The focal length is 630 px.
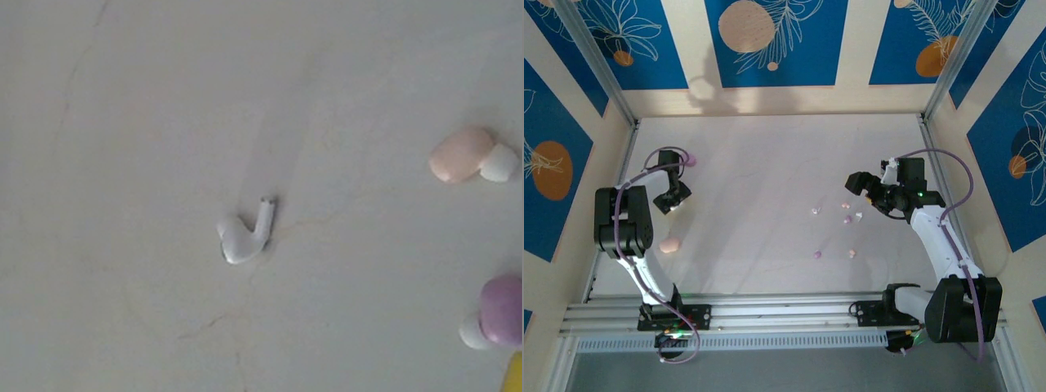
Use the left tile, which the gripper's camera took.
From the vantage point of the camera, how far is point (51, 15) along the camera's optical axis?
1.180 ft

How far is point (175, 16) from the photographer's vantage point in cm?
30.0

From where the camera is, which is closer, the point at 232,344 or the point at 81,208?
the point at 232,344

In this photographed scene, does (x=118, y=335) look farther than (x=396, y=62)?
Yes

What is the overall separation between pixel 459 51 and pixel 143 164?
0.539 ft

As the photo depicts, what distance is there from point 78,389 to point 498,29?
0.939 feet

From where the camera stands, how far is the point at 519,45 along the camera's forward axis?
0.211m

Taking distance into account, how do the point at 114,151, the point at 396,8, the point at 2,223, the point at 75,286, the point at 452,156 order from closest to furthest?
the point at 452,156
the point at 396,8
the point at 114,151
the point at 75,286
the point at 2,223

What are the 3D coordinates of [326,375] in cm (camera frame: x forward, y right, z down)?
(26.0, 2.6, 7.2)

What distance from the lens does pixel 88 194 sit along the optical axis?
345 millimetres

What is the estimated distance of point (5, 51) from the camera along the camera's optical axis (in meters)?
0.392

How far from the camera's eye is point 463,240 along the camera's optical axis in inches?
8.87

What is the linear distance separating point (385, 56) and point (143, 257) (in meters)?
0.159

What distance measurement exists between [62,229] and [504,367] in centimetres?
24.5

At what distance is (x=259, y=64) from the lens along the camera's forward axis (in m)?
0.273

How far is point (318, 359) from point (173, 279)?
0.084 m

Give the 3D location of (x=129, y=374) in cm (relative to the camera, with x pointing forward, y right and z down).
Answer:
(32.9, -7.0, 9.3)

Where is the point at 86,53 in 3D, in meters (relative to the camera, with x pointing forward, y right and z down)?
(0.342, -0.099, -0.081)

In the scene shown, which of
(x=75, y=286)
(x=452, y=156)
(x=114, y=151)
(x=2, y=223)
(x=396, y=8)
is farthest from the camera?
(x=2, y=223)

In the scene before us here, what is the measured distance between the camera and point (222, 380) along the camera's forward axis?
0.292m

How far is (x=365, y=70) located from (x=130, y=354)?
191 mm

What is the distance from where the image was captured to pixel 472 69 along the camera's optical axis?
0.722 feet
